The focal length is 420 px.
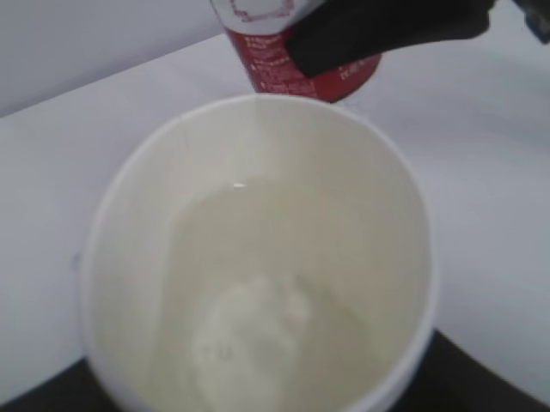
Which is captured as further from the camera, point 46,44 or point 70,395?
point 46,44

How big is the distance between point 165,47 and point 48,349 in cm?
33.7

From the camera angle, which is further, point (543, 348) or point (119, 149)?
point (119, 149)

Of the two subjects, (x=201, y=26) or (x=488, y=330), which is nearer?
(x=488, y=330)

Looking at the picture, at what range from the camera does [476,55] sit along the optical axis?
16.69 inches

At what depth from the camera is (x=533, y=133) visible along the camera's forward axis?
33.1 centimetres

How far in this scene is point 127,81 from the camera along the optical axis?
0.407 meters

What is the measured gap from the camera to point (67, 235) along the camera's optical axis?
0.888ft

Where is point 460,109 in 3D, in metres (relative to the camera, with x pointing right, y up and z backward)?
(0.156, 0.070, -0.358)

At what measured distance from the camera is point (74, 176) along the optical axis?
30.9 cm

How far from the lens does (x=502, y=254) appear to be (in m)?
0.259

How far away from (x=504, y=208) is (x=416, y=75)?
6.59 inches

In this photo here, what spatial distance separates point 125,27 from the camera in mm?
407

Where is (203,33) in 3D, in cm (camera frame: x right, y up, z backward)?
(-8.0, 17.8, -47.6)

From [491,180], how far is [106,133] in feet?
0.971

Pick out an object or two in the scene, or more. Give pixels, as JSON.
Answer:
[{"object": "water", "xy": [257, 292]}]

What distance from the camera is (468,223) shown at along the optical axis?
277 millimetres

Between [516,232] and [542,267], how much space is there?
0.027 metres
